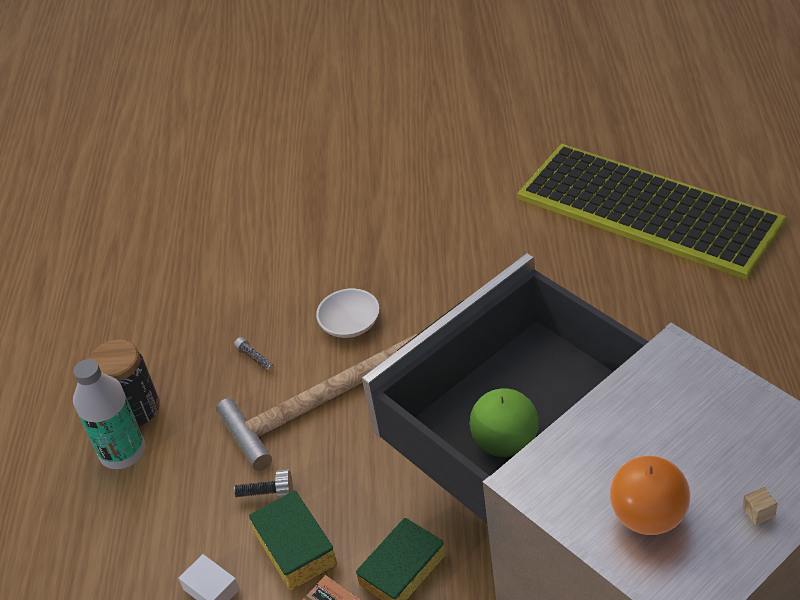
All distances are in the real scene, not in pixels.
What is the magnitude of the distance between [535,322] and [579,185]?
388 millimetres

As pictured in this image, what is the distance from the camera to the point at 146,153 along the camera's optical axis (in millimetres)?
2031

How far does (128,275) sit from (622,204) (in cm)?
72.3

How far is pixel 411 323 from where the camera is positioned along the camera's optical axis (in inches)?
66.81

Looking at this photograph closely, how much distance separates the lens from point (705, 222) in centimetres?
174.4

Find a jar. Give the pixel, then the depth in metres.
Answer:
[129, 376], 1.564 metres

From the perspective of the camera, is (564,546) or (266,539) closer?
(564,546)

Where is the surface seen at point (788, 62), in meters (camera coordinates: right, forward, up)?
(0.622, 2.003, 0.380)

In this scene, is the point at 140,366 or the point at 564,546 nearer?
the point at 564,546

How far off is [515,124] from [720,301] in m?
0.484

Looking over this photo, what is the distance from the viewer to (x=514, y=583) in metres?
1.310

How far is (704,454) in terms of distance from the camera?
3.989 feet

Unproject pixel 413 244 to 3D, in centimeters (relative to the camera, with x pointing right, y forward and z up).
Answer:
(1.9, 180.6, 8.0)

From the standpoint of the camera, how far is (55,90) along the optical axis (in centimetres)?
218.8

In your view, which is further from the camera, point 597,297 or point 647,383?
point 597,297

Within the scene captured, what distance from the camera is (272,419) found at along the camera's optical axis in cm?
157.8

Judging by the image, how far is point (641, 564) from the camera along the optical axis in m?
1.139

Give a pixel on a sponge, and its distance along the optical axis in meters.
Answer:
(293,540), 1.428 meters

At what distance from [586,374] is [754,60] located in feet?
2.707
